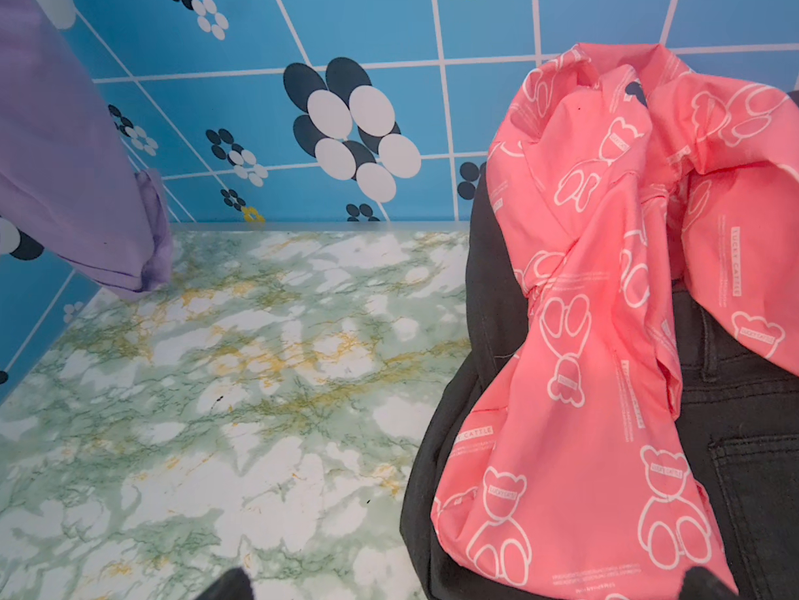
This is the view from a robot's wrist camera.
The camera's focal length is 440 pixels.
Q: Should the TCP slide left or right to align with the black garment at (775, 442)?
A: right
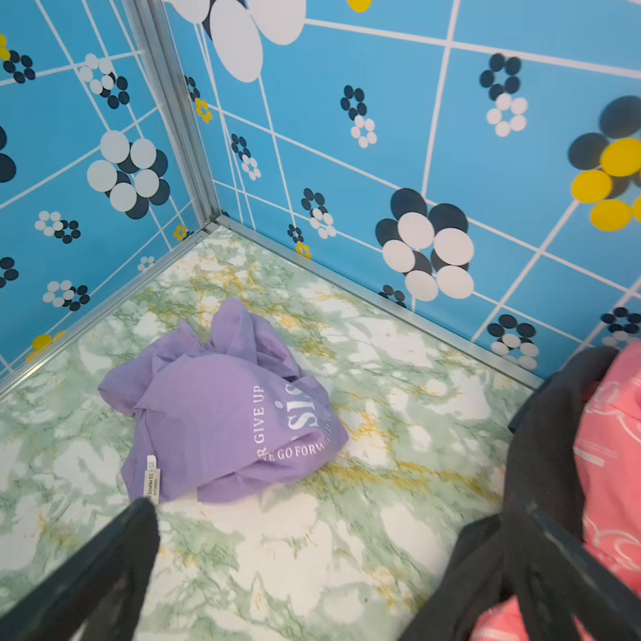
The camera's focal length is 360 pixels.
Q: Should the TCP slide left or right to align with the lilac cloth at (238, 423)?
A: left
